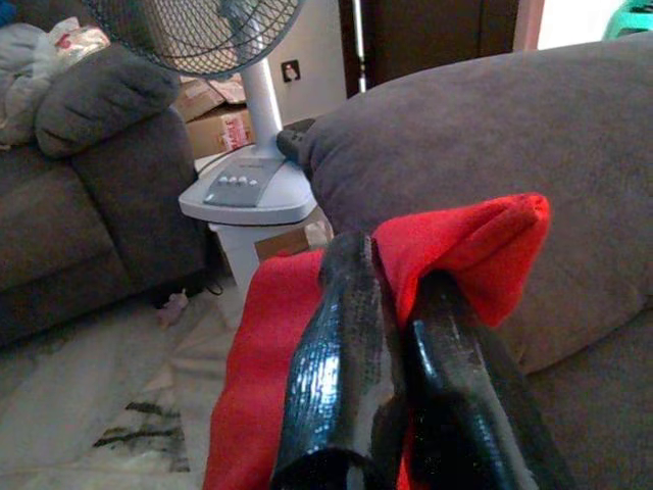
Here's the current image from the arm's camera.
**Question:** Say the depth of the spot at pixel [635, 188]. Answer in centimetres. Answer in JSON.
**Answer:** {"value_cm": 27.7}

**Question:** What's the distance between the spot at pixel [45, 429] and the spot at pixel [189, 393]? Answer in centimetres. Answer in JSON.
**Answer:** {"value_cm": 28.3}

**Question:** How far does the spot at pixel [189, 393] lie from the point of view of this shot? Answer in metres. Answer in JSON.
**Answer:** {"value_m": 0.822}

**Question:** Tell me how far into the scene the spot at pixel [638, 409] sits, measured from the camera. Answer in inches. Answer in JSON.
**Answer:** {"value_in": 9.3}

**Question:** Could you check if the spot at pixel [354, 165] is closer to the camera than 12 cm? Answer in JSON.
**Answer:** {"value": false}

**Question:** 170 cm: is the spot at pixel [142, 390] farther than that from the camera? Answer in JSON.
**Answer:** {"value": false}

